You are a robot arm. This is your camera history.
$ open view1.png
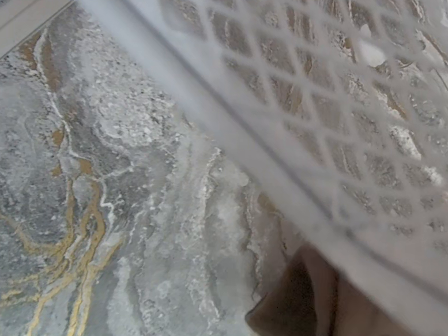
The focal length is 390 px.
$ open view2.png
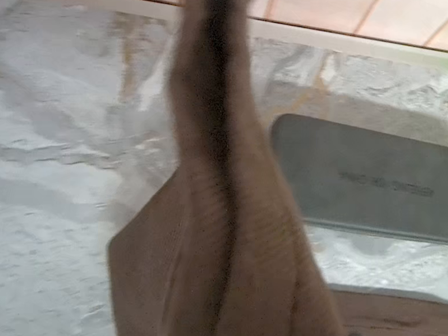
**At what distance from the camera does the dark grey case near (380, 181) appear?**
239 mm

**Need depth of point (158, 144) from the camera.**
272 mm

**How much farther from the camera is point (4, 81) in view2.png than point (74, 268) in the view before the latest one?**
88 mm

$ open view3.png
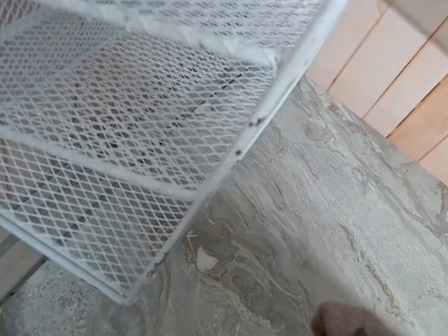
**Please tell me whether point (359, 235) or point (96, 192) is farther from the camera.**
point (359, 235)

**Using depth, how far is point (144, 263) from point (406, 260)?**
352 mm

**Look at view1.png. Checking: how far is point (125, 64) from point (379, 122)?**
123 mm

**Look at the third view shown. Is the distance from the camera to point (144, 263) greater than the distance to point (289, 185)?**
no

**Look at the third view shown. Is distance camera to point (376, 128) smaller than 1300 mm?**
yes

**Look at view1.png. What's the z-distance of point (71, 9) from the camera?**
185 mm

